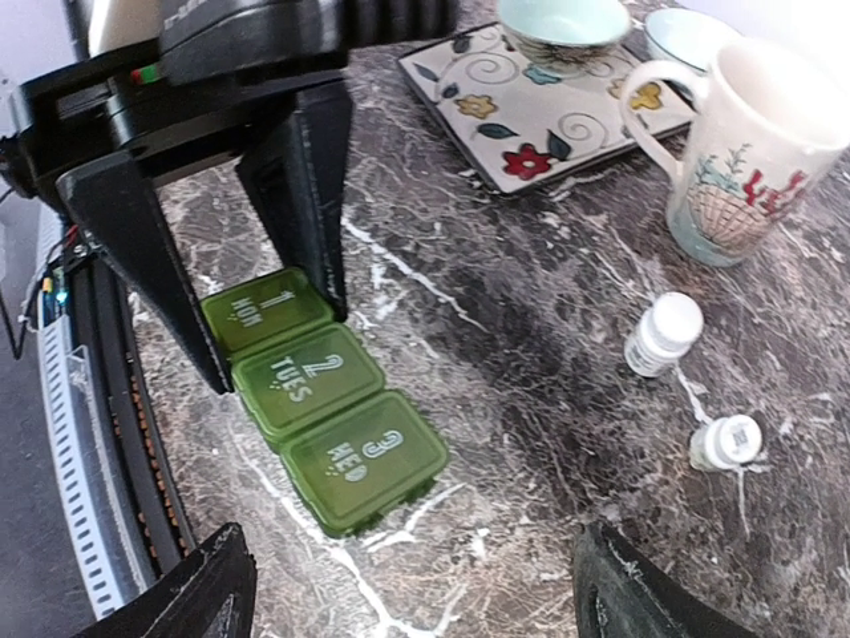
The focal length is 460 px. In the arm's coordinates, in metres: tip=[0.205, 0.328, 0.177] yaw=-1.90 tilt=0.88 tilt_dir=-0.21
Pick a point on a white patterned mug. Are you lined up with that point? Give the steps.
White patterned mug: pixel (736, 160)
Going straight down, the gripper lands at: (458, 527)
Offset right in the picture ≈ 0.166 m
Offset up in the picture ≈ 0.163 m
Picture right, in the arm's axes = (cos(yaw), sin(yaw)) = (cos(-1.90), sin(-1.90)) = (-0.323, -0.946)
Picture up, in the arm's axes = (-sin(yaw), cos(yaw)) = (0.946, -0.323)
Move = offset right × picture right + offset up × picture up = 0.166 × (-0.323, -0.946) + 0.163 × (0.946, -0.323) = (0.101, -0.210) m
Goal = tip + move = (0.205, 0.328) + (0.101, -0.210) = (0.306, 0.118) m
Length of the move = √(0.101² + (-0.210)²) = 0.233 m
Lined up (within 0.02 m)? 0.233 ≥ 0.02, so no
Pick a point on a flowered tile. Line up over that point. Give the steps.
Flowered tile: pixel (526, 125)
Going straight down, the gripper lands at: (458, 527)
Offset right in the picture ≈ 0.072 m
Offset up in the picture ≈ 0.294 m
Picture right, in the arm's axes = (cos(yaw), sin(yaw)) = (cos(-1.90), sin(-1.90)) = (-0.323, -0.946)
Picture up, in the arm's axes = (-sin(yaw), cos(yaw)) = (0.946, -0.323)
Move = offset right × picture right + offset up × picture up = 0.072 × (-0.323, -0.946) + 0.294 × (0.946, -0.323) = (0.255, -0.163) m
Goal = tip + move = (0.205, 0.328) + (0.255, -0.163) = (0.460, 0.165) m
Length of the move = √(0.255² + (-0.163)²) = 0.303 m
Lined up to begin with (within 0.02 m)? 0.303 ≥ 0.02, so no
